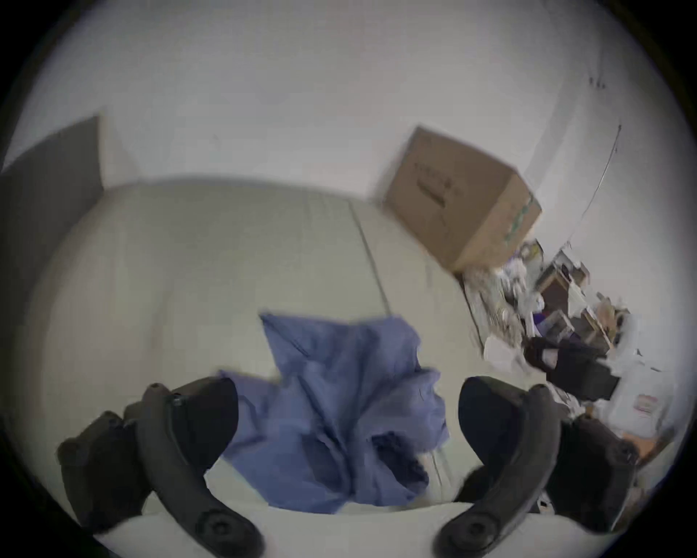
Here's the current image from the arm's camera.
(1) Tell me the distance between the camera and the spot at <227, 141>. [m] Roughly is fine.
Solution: 0.61 m
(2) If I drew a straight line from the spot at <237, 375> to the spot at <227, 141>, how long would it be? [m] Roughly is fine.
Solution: 0.84 m
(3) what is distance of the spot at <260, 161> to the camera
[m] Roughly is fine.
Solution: 0.74 m
